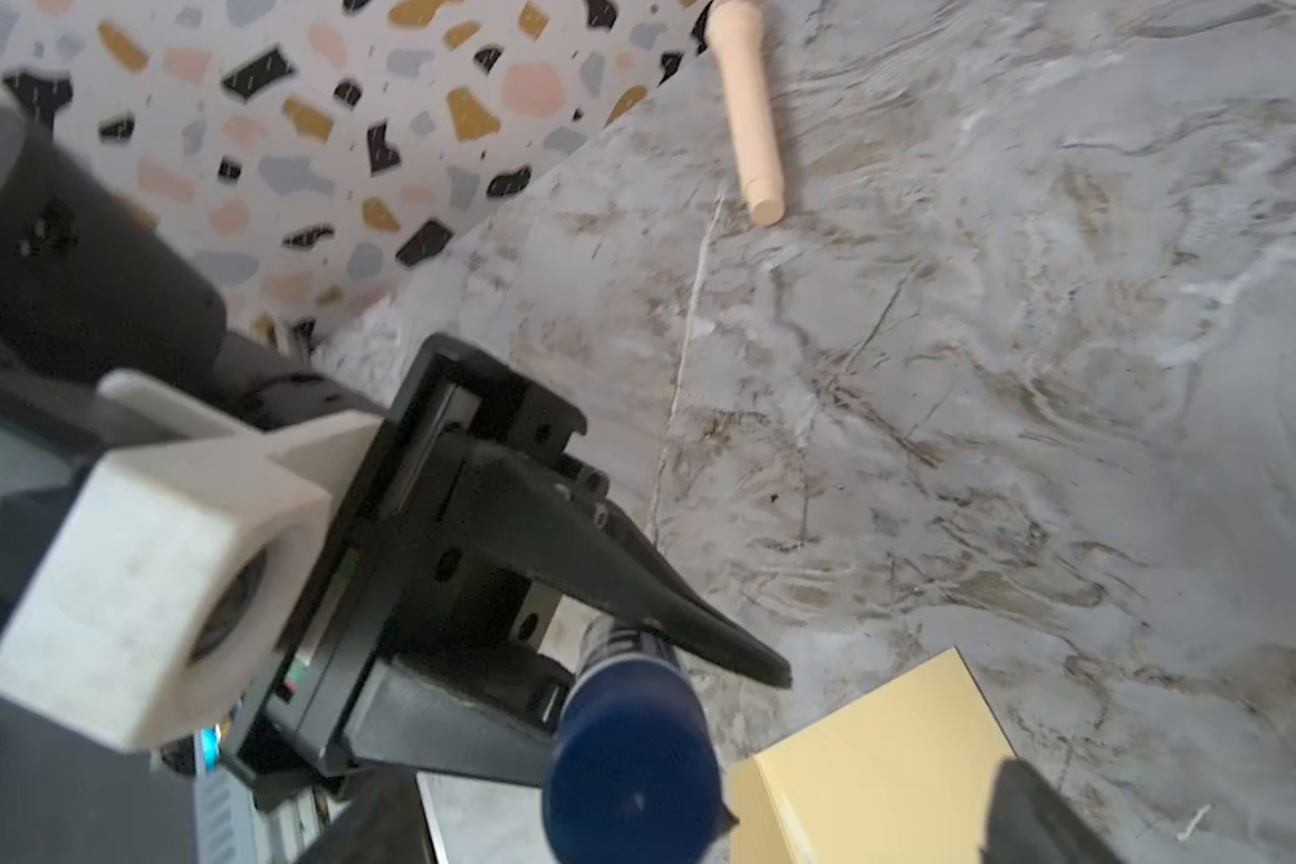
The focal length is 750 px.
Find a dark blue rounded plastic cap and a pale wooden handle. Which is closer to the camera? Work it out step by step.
Dark blue rounded plastic cap: at (635, 774), depth ≈ 10.0 cm
Pale wooden handle: at (732, 25), depth ≈ 62.4 cm
Depths: 10.0 < 62.4
Closer: dark blue rounded plastic cap
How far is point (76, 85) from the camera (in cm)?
54.4
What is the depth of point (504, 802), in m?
0.404
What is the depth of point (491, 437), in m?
0.188
